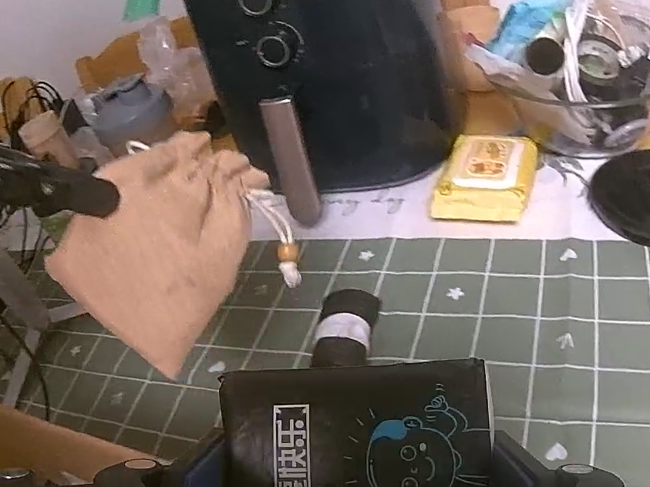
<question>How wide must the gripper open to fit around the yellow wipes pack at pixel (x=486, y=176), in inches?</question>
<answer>3.6 inches, roughly.</answer>
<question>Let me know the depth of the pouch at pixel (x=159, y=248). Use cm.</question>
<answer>Maybe 27.0 centimetres.</answer>
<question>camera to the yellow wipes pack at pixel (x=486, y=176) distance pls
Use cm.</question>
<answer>53.6 centimetres.</answer>
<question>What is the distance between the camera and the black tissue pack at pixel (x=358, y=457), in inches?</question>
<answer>4.9 inches.</answer>
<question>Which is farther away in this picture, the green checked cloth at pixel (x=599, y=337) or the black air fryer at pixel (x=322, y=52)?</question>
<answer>The black air fryer.</answer>
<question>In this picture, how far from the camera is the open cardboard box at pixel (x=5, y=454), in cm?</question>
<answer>Depth: 31.6 centimetres.</answer>
